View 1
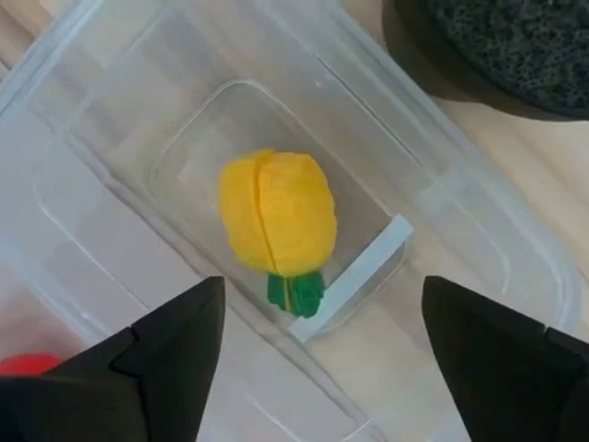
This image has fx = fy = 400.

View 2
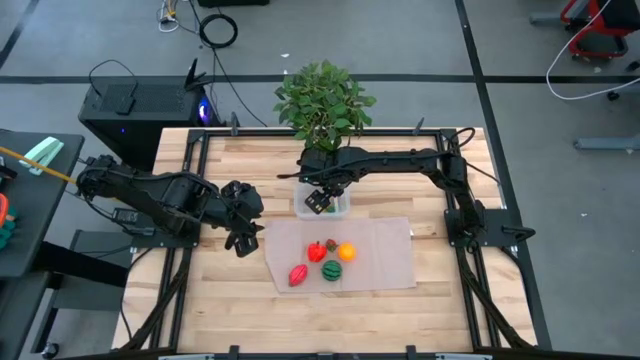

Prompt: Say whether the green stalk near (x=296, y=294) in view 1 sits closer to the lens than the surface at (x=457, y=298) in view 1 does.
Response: no

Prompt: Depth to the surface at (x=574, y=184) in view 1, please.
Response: 20.4 centimeters

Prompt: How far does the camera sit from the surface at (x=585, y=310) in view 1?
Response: 21.2 centimeters

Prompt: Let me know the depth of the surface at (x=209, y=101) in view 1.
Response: 19.7 centimeters

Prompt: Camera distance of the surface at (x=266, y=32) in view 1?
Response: 19.3 centimeters

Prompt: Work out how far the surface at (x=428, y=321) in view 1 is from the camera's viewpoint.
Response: 10.4 centimeters

